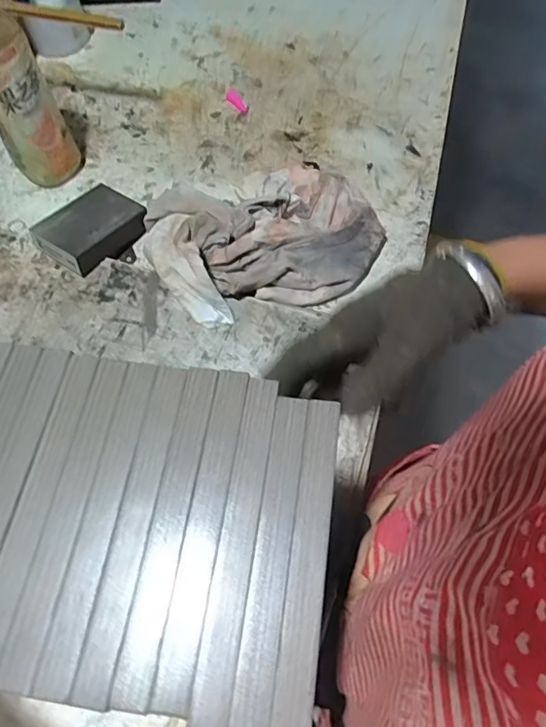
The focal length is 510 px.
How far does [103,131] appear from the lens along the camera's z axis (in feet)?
2.13

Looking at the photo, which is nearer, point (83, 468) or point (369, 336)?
point (83, 468)

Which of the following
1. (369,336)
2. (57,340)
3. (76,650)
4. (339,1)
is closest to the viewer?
(76,650)

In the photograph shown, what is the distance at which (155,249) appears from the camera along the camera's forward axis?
1.679ft

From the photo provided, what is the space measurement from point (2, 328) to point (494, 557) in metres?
0.48

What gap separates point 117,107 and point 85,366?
21.37 inches

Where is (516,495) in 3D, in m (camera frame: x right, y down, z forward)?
(0.089, 0.048, 0.188)

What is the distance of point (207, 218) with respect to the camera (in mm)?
525

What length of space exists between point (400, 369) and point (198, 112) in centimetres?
51.6

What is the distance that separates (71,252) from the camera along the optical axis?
0.50 meters

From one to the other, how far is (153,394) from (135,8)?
30.26 inches

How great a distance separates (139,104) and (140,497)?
1.992 feet

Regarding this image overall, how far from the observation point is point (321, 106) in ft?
2.15

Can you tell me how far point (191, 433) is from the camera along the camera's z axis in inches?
9.49

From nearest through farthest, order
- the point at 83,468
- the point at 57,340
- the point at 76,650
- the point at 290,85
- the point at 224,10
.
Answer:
the point at 76,650, the point at 83,468, the point at 57,340, the point at 290,85, the point at 224,10

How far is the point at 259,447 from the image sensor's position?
23.8 cm

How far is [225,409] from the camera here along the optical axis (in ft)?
0.81

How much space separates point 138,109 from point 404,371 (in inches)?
21.89

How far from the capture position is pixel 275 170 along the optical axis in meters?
0.60

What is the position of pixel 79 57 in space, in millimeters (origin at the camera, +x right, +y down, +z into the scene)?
(-272, -429, 720)

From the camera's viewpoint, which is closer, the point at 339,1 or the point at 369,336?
the point at 369,336

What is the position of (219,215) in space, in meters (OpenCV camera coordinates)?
(-0.056, -0.155, 0.538)
